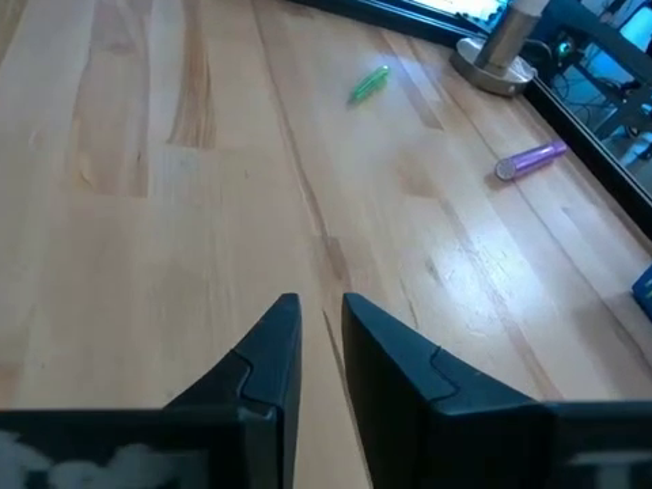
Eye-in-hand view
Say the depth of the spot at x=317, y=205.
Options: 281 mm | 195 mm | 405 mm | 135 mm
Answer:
281 mm
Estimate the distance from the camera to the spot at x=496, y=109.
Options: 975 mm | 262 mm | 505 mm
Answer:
505 mm
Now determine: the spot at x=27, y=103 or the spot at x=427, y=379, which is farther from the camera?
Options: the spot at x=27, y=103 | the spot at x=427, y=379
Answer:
the spot at x=27, y=103
